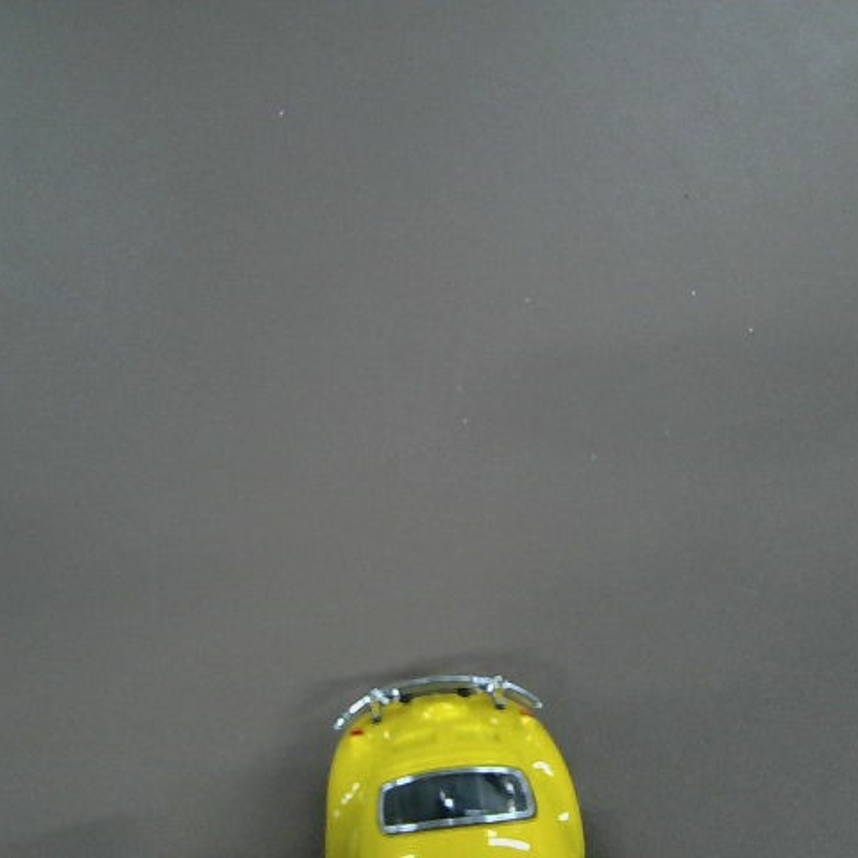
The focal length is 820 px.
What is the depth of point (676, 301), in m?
0.221
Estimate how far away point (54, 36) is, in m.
0.266
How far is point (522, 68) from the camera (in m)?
0.259
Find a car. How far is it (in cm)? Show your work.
Pixel: (445, 767)
Opposite edges: (331, 766), (565, 766)
Span in pixels = 565 - 331 = 234 px
Real span ~ 4.4 cm
Depth = focal length * real span / span in pixels = 820 * 4.4 / 234 = 15.4 cm
